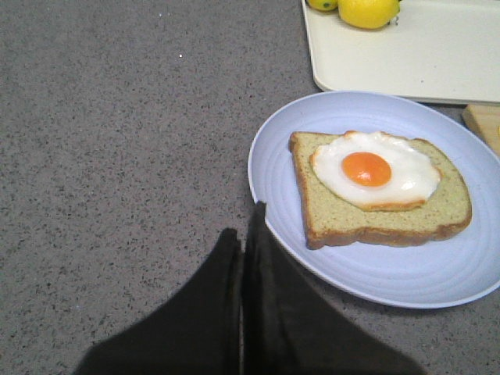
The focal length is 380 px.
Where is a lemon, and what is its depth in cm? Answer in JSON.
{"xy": [360, 13], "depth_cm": 50.9}
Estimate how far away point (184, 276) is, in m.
0.28
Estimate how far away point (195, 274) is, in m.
0.09
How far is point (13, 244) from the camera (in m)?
0.29
